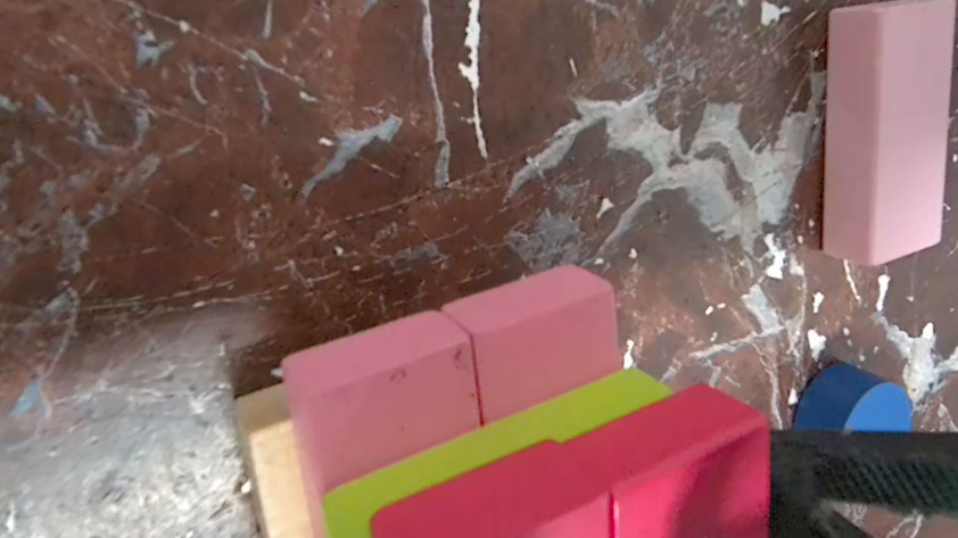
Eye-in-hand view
> To reach the pink bar seen at column 890, row 44 starting at the lime-green bar seen at column 563, row 419, which would be the wrong way to move in the image, left or right? Answer in JSON.
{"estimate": "left"}
> Tearing strips off a print of this image starting at its bottom, which of the lime-green bar seen at column 563, row 419 or the pink bar seen at column 890, row 44 is torn away first? Answer in JSON.
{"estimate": "the lime-green bar"}
> Suppose the lime-green bar seen at column 563, row 419 is moved to where the pink bar seen at column 890, row 44 now sits. Which way does it go in the image, left or right? Answer in JSON.
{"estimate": "right"}
